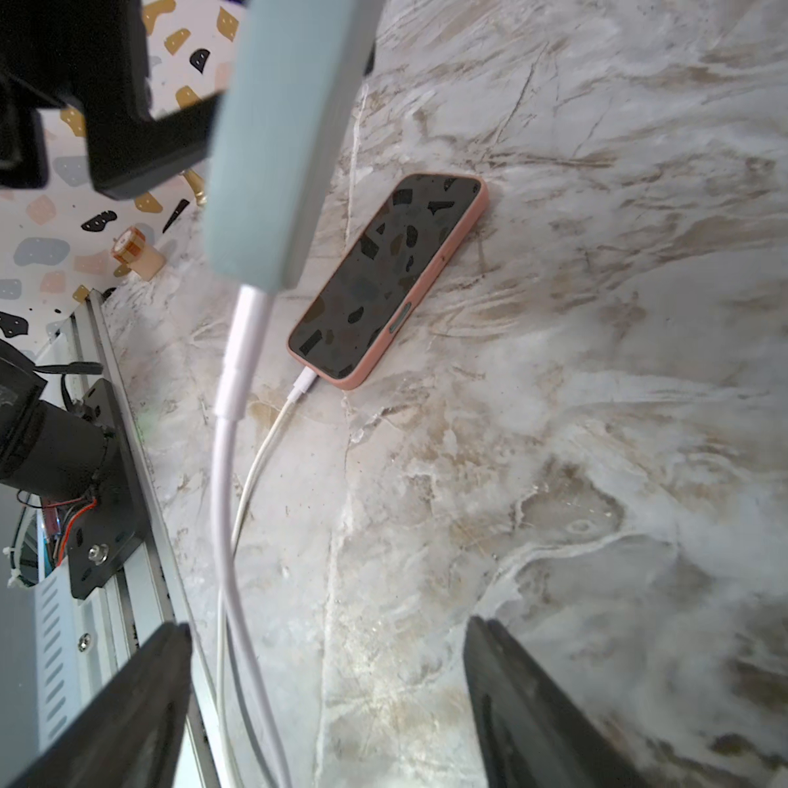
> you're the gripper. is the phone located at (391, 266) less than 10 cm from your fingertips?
No.
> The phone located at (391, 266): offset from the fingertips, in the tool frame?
Right 3.5 cm, up 2.9 cm, forward 21.8 cm.
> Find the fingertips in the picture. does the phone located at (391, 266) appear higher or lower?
Higher.
